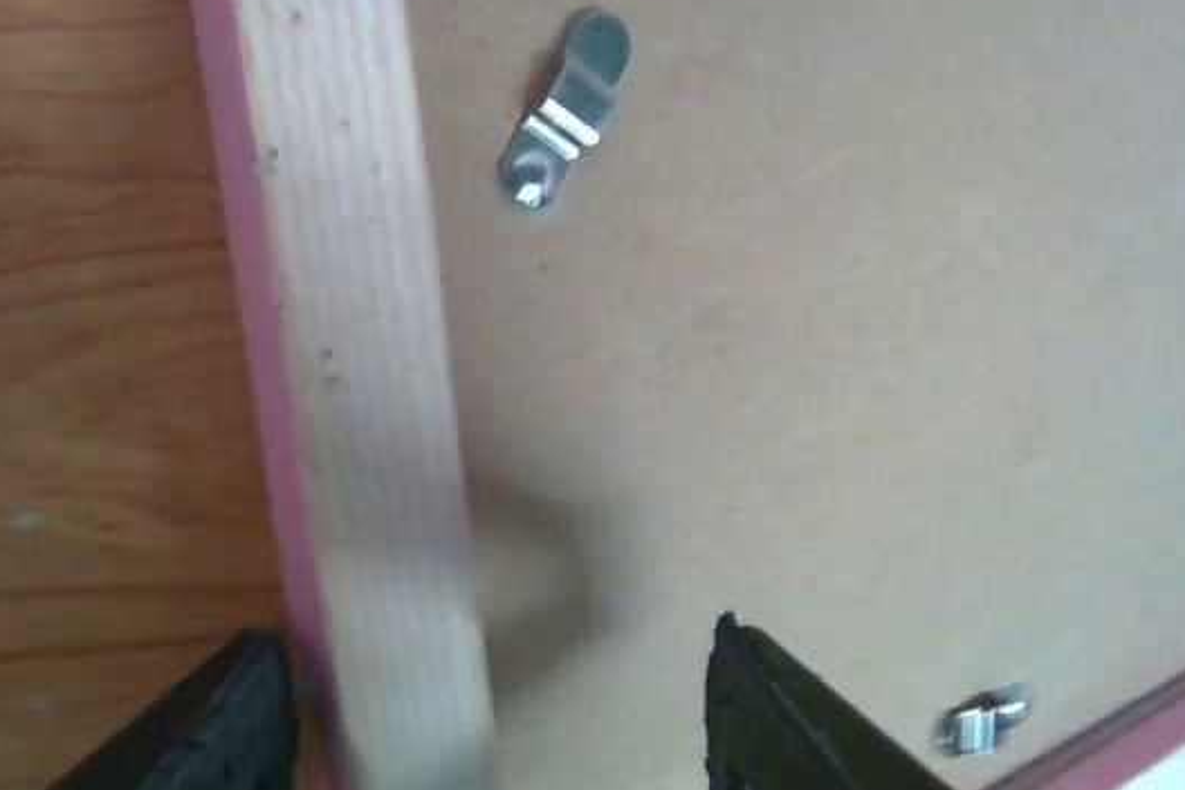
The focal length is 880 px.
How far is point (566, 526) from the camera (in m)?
0.11
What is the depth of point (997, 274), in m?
0.14
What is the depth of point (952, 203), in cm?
13.1
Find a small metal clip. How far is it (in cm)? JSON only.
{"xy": [566, 124], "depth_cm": 9.9}
